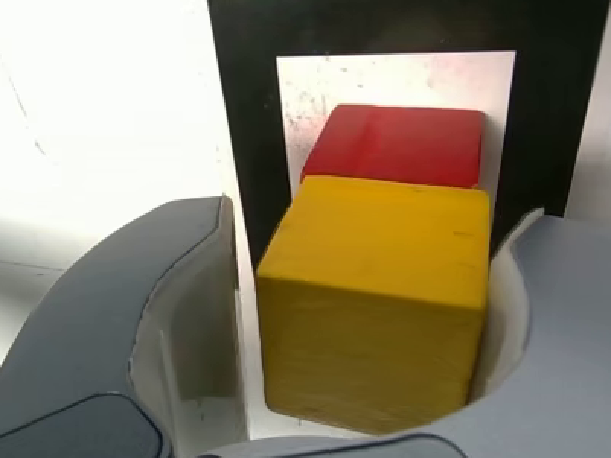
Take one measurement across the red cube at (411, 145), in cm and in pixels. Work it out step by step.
Physical size ≈ 4.0 cm
Edges: (316, 140), (482, 149)
Size in the image = √((482 − 316)² + (149 − 140)²) = 166 px
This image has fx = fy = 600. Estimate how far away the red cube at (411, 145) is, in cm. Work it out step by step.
Distance from the camera = focal length × physical size / size in the image = 600 × 4.0 / 166 = 14.5 cm
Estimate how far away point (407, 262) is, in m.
0.105
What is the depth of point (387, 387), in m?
0.109
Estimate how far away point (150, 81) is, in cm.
18.6
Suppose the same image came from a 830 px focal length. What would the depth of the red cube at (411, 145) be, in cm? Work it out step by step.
Distance from the camera = focal length × physical size / size in the image = 830 × 4.0 / 166 = 20.0 cm
